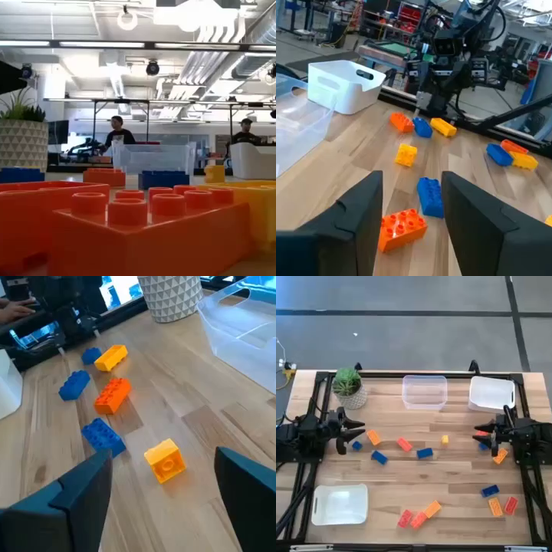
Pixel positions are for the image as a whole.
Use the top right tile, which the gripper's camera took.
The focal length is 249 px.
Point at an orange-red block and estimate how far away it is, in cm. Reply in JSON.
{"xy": [402, 227], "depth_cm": 28.4}
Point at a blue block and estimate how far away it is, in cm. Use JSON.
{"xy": [430, 195], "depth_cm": 35.6}
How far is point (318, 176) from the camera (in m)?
0.350
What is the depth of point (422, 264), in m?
0.269
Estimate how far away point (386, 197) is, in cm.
35.3
